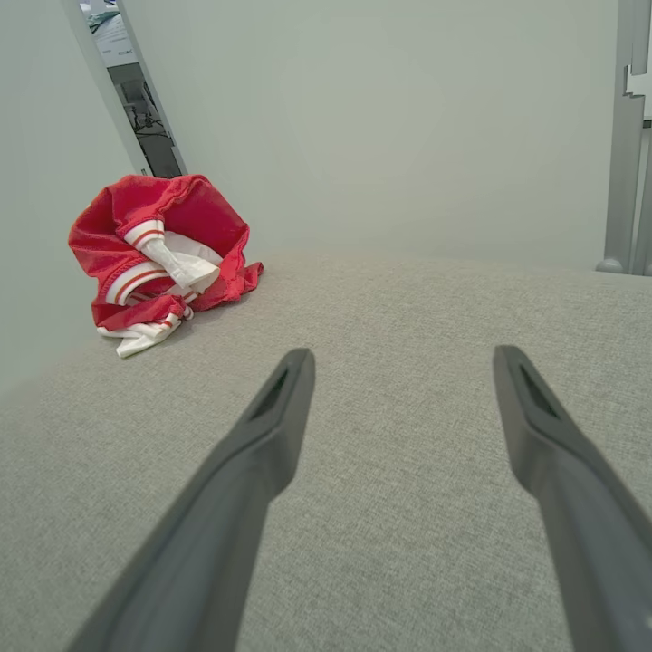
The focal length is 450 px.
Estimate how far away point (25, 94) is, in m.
0.693
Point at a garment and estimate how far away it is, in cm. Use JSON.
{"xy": [159, 232], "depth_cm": 40.7}
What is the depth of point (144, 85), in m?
1.015
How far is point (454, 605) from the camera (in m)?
0.178
